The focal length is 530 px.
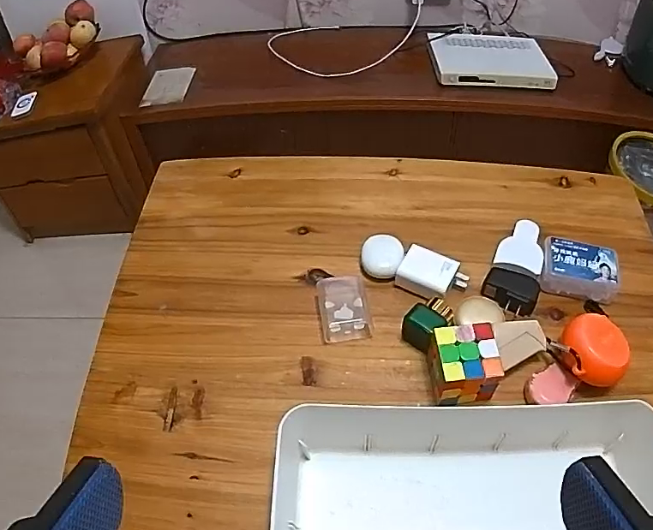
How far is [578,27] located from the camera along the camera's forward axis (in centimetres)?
140.0

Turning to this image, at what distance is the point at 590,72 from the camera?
1326 mm

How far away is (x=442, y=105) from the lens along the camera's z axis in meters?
1.241

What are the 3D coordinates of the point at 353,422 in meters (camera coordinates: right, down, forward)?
(0.021, 0.123, 0.401)

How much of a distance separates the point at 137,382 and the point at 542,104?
1.161m

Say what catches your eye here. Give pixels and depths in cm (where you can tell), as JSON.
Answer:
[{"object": "colour cube", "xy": [464, 362], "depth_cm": 43.3}, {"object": "blue-labelled box", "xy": [580, 266], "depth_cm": 51.4}, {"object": "white tray", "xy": [652, 450], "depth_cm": 35.3}, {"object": "orange round case", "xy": [595, 349], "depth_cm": 43.8}, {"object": "wooden table", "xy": [233, 253], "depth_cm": 58.7}, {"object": "clear small case", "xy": [342, 309]}]

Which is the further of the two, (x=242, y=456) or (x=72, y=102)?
(x=72, y=102)

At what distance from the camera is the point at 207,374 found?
496 millimetres

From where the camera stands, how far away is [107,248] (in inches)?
57.74

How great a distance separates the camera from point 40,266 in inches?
57.00

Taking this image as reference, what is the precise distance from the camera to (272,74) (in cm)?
134.1

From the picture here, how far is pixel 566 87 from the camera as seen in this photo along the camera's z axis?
126.9cm

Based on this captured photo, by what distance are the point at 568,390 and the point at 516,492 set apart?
4.33 inches

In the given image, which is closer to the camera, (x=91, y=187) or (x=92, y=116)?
(x=92, y=116)

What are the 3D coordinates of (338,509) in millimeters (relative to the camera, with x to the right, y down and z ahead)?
(10, 205, 409)

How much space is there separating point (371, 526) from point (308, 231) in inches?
13.03

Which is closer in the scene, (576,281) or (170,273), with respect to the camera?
(576,281)

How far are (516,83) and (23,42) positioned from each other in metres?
1.333
